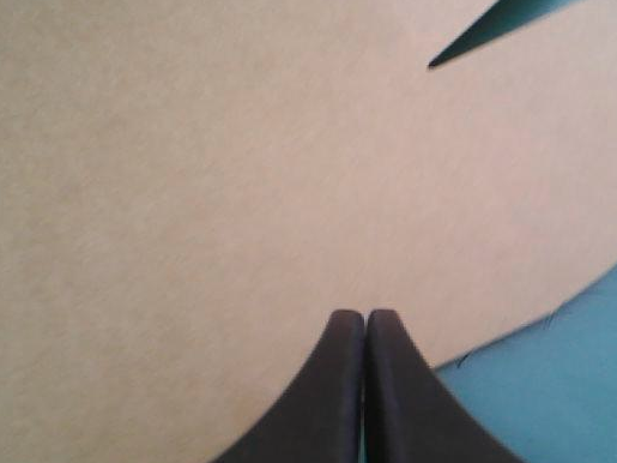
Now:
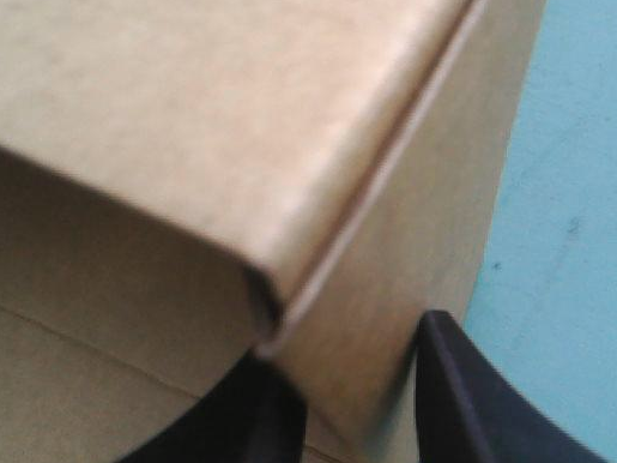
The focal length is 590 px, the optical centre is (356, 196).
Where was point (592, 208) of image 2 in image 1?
out of view
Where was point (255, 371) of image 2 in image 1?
on the gripper
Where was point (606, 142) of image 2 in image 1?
out of view
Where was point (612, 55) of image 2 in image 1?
out of view
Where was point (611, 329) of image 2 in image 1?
out of view
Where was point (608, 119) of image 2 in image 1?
out of view
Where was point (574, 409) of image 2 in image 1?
out of view
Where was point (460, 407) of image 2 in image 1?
on the gripper
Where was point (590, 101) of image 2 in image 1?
out of view
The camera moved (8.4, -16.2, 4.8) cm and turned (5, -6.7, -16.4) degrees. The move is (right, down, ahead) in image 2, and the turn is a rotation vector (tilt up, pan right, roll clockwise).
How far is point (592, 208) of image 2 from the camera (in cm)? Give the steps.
In image 1: out of view, so can't triangulate
Depth: about 26.1 cm
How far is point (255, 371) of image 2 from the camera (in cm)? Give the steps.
In image 1: it moves with the camera, so can't triangulate
Depth: about 9.1 cm
